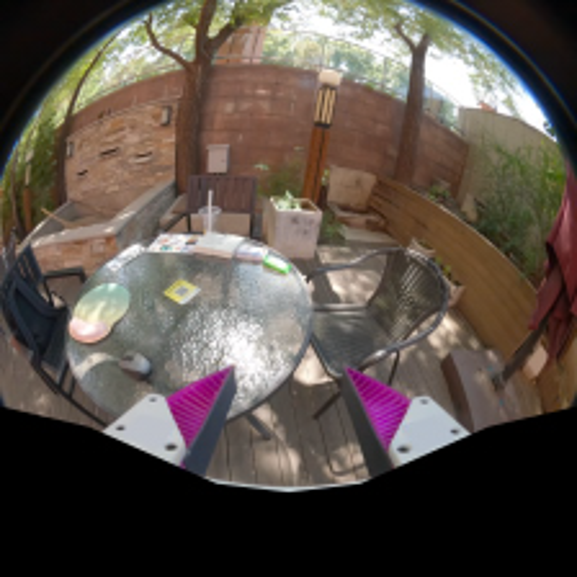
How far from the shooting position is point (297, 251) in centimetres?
220.1

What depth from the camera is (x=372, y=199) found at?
3599 millimetres

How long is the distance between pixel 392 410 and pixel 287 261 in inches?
28.01

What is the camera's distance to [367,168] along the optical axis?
11.218ft

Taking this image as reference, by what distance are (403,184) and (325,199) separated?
51.56 inches

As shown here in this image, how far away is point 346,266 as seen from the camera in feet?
3.63

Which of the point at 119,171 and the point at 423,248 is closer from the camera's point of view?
the point at 423,248

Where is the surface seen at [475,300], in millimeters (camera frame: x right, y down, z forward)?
(1936, 129, 1723)

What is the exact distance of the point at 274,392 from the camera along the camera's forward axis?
42.3 centimetres

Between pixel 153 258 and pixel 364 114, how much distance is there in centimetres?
390.6

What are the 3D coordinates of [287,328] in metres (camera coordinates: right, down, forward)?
(-0.004, 0.100, 0.552)

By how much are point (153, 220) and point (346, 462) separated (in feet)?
9.56

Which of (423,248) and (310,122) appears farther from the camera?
(310,122)

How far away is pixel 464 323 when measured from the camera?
1795 mm

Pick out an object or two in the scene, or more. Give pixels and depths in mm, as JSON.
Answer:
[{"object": "wooden deck", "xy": [297, 426], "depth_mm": 984}, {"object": "brick wall", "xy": [245, 117], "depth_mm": 2644}]

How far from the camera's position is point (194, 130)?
245.9 cm

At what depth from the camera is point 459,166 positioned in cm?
339.6
